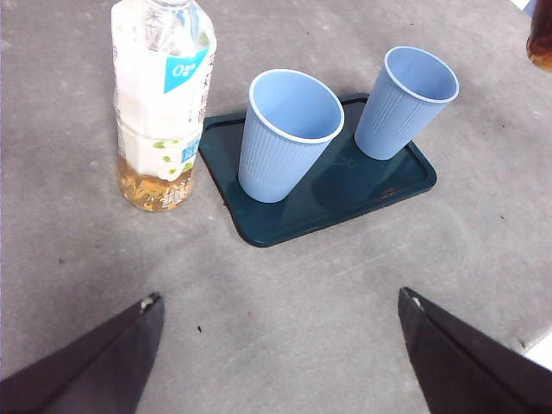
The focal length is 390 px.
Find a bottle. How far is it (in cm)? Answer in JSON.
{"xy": [164, 39], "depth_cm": 22.7}
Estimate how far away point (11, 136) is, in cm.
35.8
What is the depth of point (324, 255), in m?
0.385
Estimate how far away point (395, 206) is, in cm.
44.7
